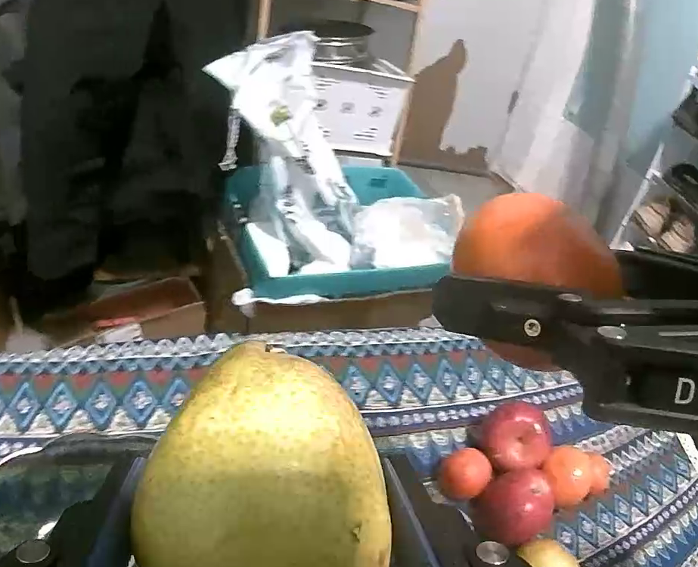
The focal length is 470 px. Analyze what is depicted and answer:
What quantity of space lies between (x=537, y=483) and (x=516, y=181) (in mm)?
1827

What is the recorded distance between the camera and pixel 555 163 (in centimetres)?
178.5

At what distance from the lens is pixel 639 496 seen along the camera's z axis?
0.436 meters

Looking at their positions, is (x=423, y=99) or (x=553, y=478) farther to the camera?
(x=423, y=99)

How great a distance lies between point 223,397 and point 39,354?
1.225 ft

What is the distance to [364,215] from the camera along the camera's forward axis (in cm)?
68.4

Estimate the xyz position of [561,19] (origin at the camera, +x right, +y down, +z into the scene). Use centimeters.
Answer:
(92.0, -109.1, 154.4)

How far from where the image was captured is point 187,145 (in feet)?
1.912

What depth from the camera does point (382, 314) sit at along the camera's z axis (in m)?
0.694

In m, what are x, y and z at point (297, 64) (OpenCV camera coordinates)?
(-0.063, -0.327, 0.635)

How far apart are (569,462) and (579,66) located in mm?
1747

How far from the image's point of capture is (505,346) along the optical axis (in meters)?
0.143

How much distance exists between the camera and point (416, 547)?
77 mm

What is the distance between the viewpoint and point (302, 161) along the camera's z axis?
0.595 m

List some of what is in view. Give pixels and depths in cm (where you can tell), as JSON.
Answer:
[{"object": "yellow fruit", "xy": [550, 559], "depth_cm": 28.9}, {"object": "teal bin", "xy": [338, 277], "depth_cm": 60.5}, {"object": "dark glass plate", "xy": [12, 502]}, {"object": "orange", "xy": [526, 242], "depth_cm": 14.3}, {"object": "yellow-green pear", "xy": [262, 510], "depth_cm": 7.2}]

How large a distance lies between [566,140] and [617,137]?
1.109 ft

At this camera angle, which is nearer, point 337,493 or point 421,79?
point 337,493

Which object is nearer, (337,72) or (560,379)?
(560,379)
